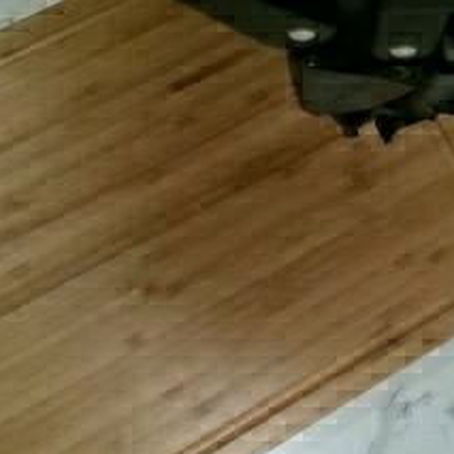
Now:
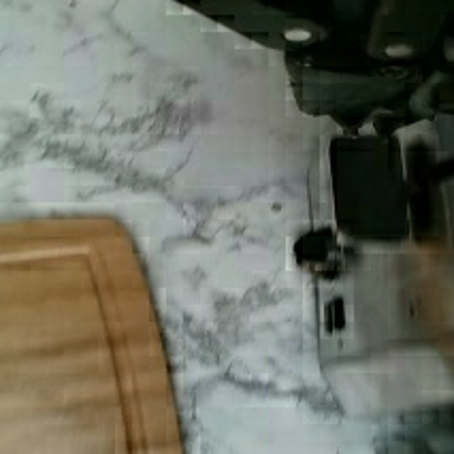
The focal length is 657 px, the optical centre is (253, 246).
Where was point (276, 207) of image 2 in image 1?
out of view
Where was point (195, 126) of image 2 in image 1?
out of view
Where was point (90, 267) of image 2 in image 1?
out of view
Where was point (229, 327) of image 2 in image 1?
out of view
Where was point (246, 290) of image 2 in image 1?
out of view
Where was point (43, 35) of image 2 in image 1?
out of view
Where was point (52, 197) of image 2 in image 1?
out of view
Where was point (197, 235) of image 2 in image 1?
out of view
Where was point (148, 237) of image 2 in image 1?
out of view
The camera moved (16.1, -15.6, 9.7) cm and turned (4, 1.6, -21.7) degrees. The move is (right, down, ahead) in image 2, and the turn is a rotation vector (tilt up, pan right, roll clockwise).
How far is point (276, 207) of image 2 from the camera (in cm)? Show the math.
In image 1: out of view, so can't triangulate
Depth ~ 38.9 cm
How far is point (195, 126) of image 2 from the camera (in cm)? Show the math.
In image 1: out of view, so can't triangulate
Depth ~ 39.3 cm
